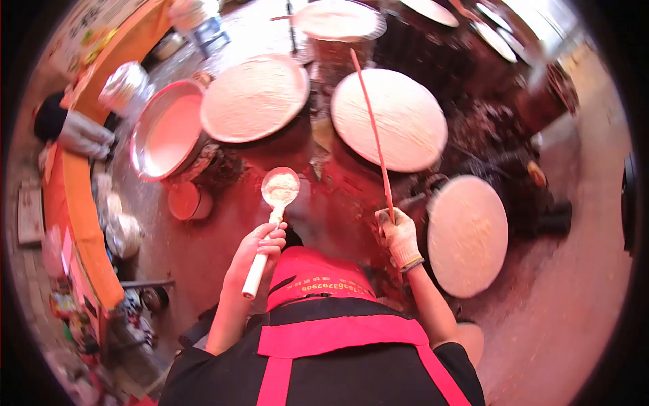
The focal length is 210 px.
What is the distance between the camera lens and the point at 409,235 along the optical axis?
1.281 feet

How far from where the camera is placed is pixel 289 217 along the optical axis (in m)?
1.296

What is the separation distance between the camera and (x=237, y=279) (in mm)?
299

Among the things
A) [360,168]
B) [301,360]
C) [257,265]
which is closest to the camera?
[301,360]

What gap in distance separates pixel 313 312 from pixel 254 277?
0.332 ft

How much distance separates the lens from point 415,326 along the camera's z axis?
0.806 feet

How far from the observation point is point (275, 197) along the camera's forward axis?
47.5 centimetres

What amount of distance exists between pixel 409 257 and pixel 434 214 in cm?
23.0

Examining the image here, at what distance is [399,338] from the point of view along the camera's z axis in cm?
21.0

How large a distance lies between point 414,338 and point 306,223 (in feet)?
3.753

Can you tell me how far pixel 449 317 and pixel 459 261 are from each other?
25.1 cm

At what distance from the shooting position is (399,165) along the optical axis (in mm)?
556

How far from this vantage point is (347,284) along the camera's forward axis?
44.9 centimetres

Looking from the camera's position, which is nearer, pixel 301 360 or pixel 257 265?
pixel 301 360

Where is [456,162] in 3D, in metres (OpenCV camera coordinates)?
(0.963, -0.301, 1.232)

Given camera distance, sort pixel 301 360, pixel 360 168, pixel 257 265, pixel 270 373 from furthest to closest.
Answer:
1. pixel 360 168
2. pixel 257 265
3. pixel 301 360
4. pixel 270 373

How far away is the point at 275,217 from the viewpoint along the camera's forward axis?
416 millimetres

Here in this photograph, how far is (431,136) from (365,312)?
557 millimetres

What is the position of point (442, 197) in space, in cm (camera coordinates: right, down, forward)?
(35.6, -2.2, 53.9)

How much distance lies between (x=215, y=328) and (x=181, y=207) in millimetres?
1138

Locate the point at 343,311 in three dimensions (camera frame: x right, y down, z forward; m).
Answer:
(0.030, 0.143, 0.253)
